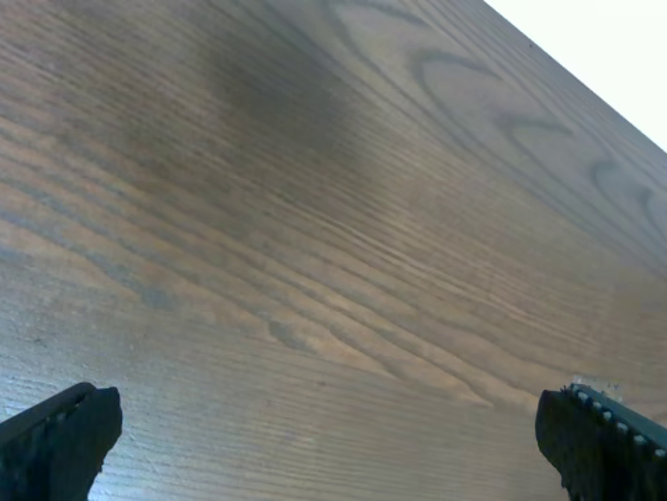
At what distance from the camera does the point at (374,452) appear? The camera is 31.6 centimeters from the point at (374,452).
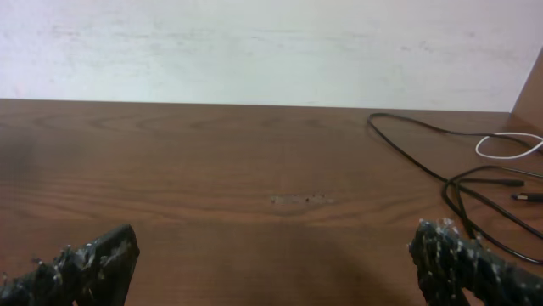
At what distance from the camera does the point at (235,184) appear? The camera is 38.3 centimeters from the point at (235,184).
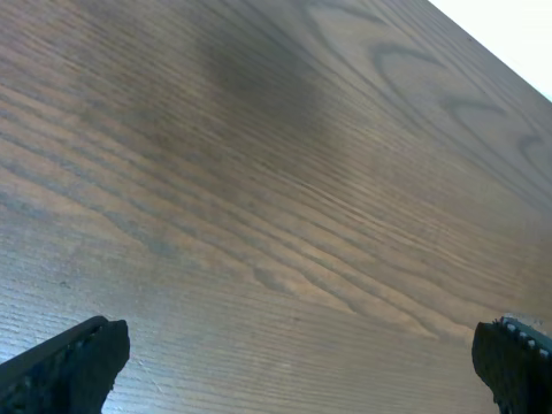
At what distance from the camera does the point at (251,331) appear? The camera is 28.5 centimeters from the point at (251,331).
